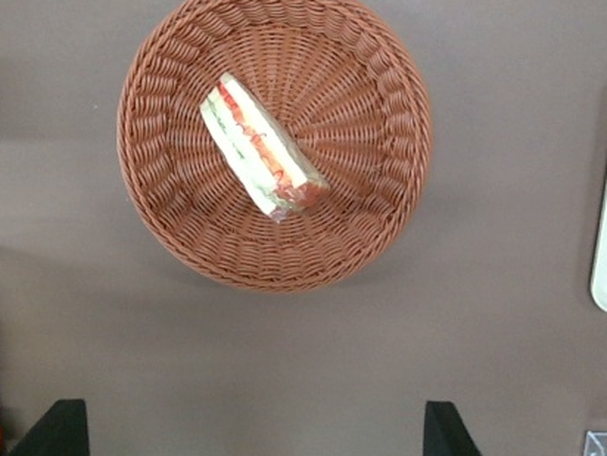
Q: How far are you from the basket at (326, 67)? Measure from the fingertips. Use a full sentence.
A: The separation between the fingertips and the basket measures 17.6 inches.
